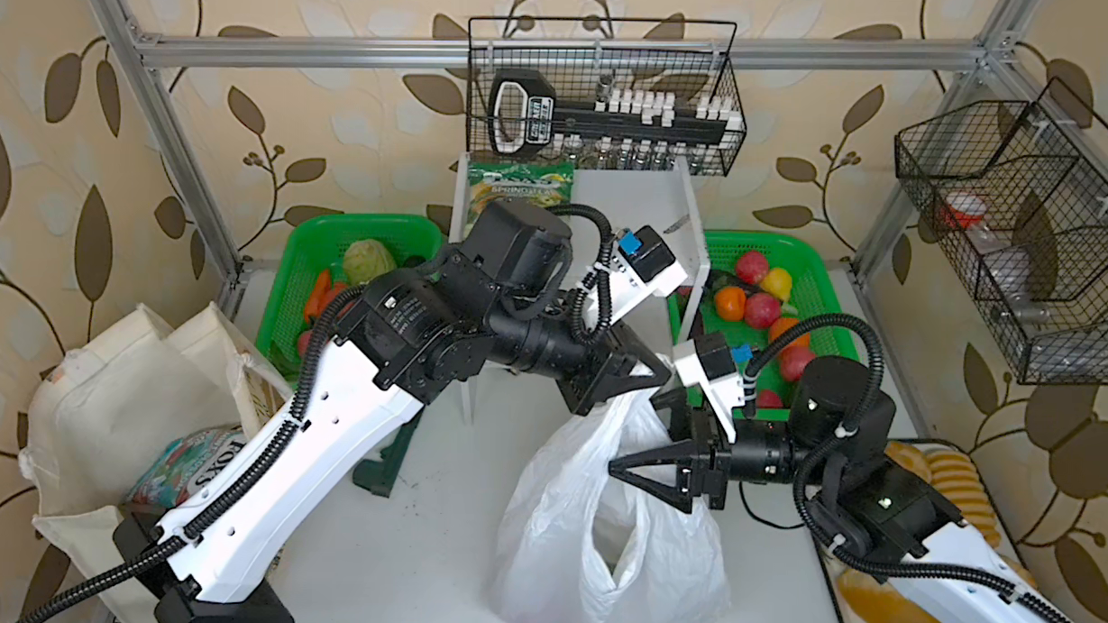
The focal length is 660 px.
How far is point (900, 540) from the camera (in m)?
0.505
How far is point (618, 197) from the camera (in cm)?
82.8
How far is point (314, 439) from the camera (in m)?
0.420
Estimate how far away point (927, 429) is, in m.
1.060
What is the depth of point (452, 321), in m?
0.425
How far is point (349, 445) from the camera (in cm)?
42.9
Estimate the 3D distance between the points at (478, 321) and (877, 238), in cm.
100.7
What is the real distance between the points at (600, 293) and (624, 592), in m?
0.315
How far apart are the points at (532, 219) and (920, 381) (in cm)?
97.1
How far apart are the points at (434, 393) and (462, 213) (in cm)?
39.9
